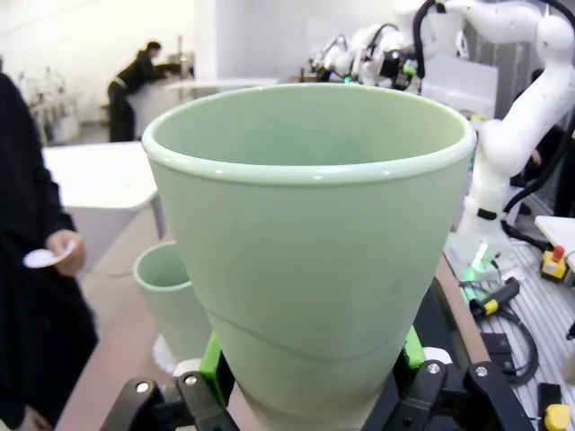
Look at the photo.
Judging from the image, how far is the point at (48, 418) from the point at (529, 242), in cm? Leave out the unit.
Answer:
134.4
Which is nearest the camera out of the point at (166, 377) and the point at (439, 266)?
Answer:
point at (166, 377)
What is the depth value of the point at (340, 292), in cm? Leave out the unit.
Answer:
6.3
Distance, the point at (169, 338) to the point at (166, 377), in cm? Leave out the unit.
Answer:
7.3
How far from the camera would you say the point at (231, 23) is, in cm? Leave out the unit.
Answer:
365.1
